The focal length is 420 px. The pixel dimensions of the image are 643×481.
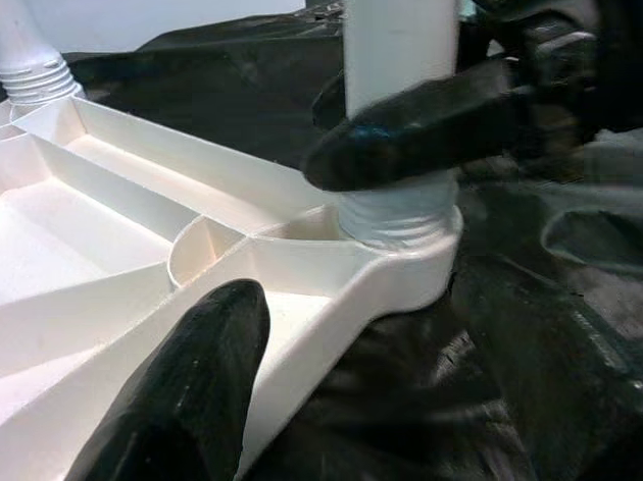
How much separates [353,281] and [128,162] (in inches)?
8.05

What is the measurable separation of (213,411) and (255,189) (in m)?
0.154

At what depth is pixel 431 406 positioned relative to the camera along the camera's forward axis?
12.5cm

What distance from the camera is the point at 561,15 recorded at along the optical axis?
0.107 meters

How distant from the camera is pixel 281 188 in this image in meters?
0.195

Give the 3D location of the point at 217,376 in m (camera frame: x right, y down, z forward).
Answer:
(-0.017, 0.022, 0.067)

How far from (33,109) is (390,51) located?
0.980ft

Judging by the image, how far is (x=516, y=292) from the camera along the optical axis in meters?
0.077

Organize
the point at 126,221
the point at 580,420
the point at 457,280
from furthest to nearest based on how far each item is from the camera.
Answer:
1. the point at 126,221
2. the point at 457,280
3. the point at 580,420

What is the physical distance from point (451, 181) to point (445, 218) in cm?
1.3

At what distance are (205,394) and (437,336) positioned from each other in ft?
0.330

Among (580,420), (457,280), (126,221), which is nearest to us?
(580,420)

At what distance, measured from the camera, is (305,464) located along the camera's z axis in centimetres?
11.3

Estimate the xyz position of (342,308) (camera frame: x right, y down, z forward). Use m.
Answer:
(0.007, 0.021, 0.126)

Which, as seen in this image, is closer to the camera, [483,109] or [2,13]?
[483,109]

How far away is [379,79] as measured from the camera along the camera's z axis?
118 millimetres

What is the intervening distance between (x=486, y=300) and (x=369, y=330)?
0.068m

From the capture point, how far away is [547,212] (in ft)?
0.632

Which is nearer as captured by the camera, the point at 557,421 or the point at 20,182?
the point at 557,421

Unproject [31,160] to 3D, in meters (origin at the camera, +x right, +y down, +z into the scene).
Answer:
(-0.181, -0.050, 0.259)

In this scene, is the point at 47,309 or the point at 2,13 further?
the point at 2,13

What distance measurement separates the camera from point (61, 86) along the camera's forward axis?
0.297 metres

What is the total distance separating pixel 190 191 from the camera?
0.233 metres
